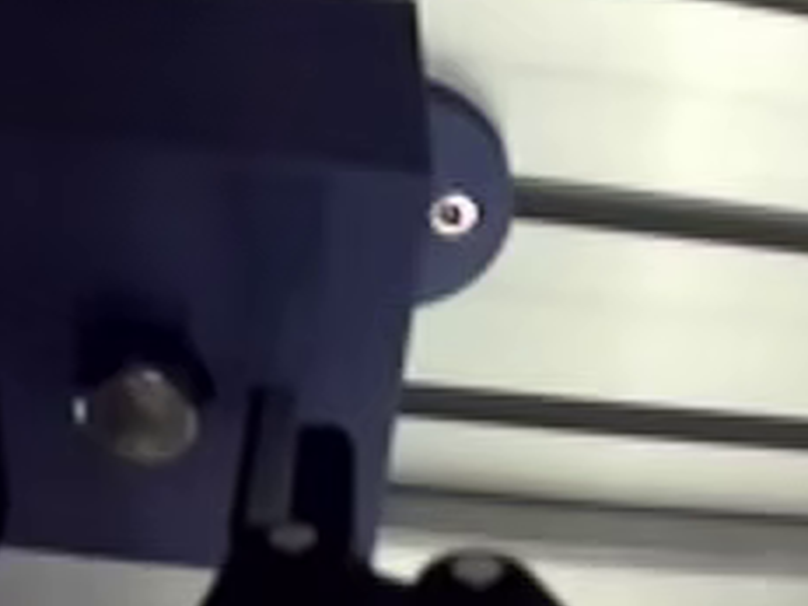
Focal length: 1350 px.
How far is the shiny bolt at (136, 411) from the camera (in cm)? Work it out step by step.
Real size: about 1.4 cm
Endpoints: (107, 382), (181, 456)
Apparent size = sqrt((181 - 107)^2 + (456 - 382)^2) = 105 px
Depth = focal length * real size / apparent size = 1350 * 1.4 / 105 = 18.0 cm
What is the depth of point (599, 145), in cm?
24.9
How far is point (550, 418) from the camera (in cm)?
28.8
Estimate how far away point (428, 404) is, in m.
0.287
